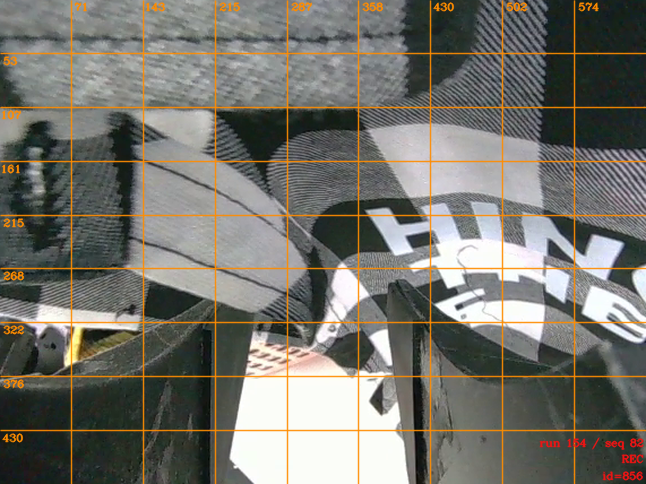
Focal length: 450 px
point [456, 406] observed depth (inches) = 2.5
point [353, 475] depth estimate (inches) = 16.8
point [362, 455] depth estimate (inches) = 17.0
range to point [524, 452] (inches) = 1.9
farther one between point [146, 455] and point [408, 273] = point [408, 273]
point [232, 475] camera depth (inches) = 18.9
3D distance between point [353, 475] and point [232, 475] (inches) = 5.5
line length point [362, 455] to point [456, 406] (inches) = 16.2
